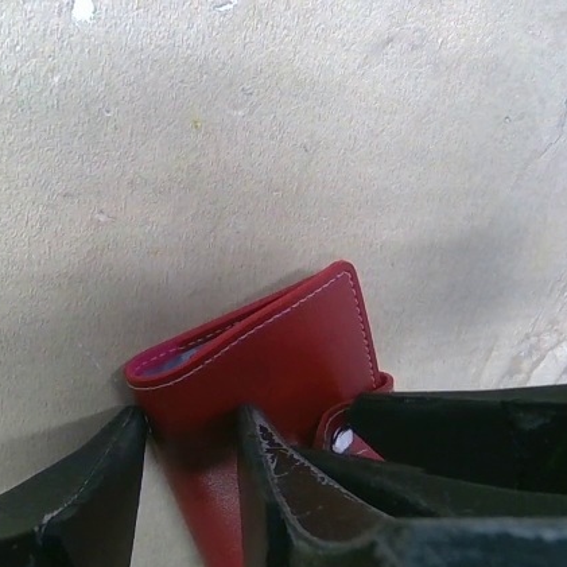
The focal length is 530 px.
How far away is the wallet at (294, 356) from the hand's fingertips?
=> about 3.5cm
